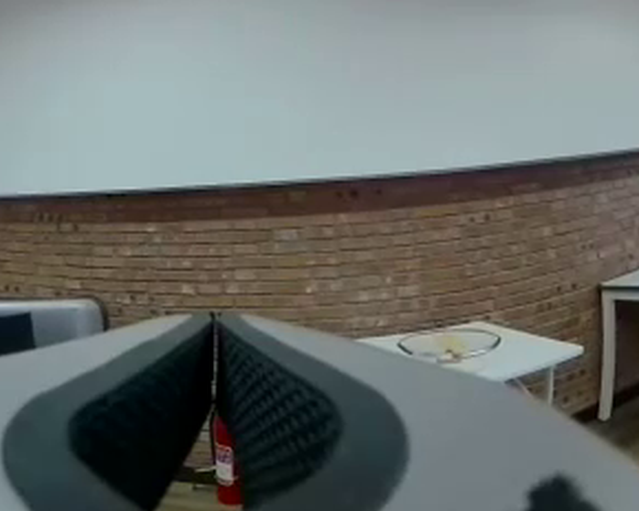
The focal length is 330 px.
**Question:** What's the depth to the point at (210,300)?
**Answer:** 1.517 meters or so.

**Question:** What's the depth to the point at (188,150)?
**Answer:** 1.359 meters or so.

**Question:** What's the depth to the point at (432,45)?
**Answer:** 1.509 meters or so.

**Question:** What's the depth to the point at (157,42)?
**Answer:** 1.323 meters or so.

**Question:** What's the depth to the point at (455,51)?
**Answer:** 1.525 meters or so.

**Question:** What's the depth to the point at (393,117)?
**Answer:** 1.477 meters or so.

